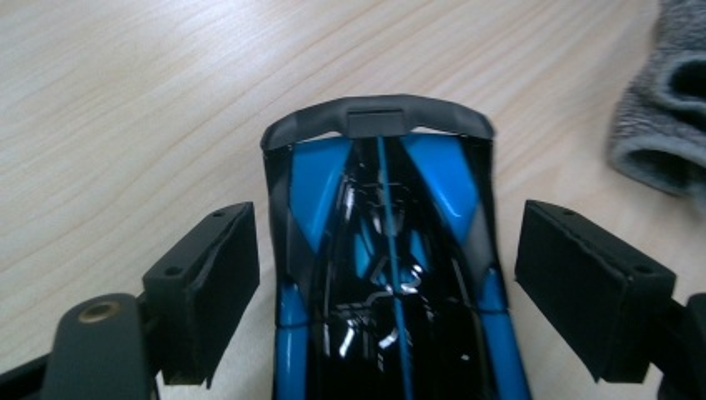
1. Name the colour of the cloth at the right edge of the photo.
Grey
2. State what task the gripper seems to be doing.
Picking up or placing a toy car
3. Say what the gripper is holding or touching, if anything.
The gripper doesn't appear to be holding anything; its open fingers are on either side of a toy car.
4. i need the depth for the glossy blue-and-black toy car at column 387, row 267
Give it in m.
roughly 0.094 m
5. Of the spot at pixel column 478, row 235 and the spot at pixel column 565, row 105, which sits deeper in the scene?
the spot at pixel column 565, row 105
6. Which object has the greater depth, the spot at pixel column 277, row 230 or the spot at pixel column 245, row 199?
the spot at pixel column 245, row 199
